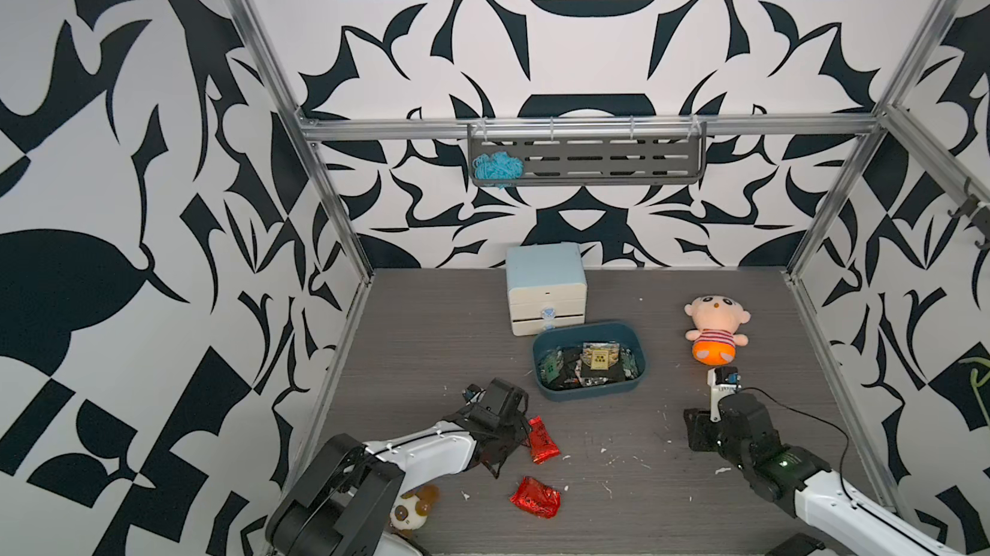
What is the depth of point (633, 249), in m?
1.216
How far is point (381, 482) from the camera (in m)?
0.454
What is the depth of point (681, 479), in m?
0.878
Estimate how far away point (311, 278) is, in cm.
102.1
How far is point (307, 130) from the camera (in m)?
0.935
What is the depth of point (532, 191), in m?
1.088
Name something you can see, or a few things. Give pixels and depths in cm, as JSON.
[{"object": "green hose", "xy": [977, 376], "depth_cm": 71.9}, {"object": "pink plush doll", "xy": [715, 338], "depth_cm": 101.4}, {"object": "blue crocheted cloth", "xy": [499, 167], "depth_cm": 92.5}, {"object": "blue white drawer box", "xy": [548, 285], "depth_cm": 98.4}]
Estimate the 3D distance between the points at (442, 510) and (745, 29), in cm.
103.2
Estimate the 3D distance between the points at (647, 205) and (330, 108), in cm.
72.6
